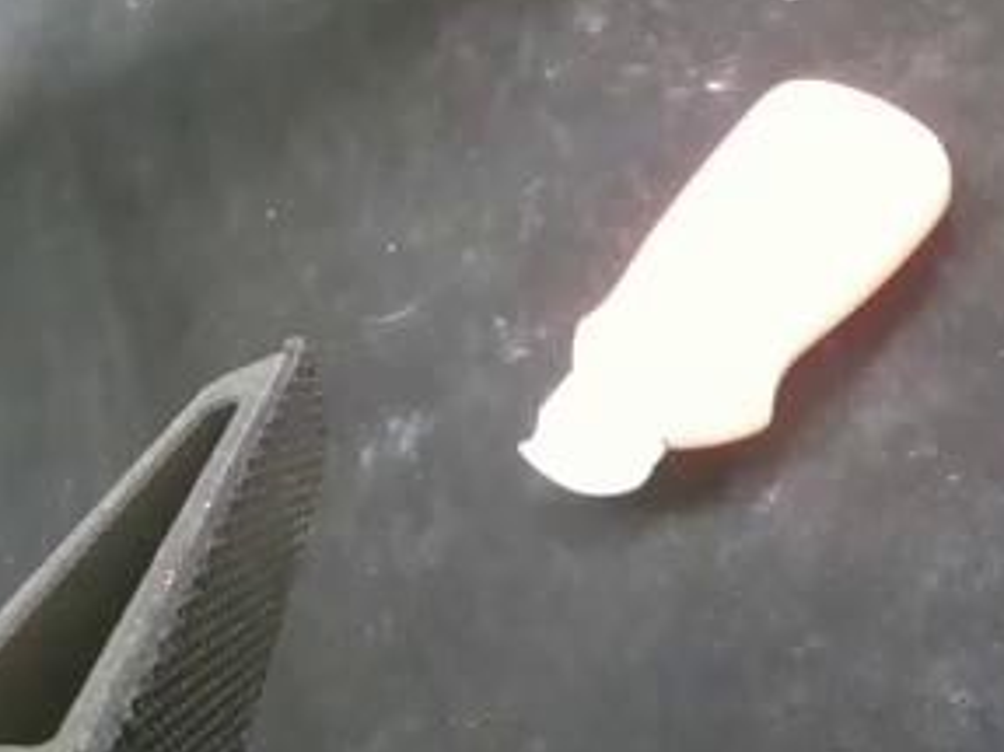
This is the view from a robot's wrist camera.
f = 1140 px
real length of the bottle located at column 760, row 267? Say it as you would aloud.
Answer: Five inches
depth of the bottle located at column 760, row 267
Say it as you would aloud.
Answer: Ten inches
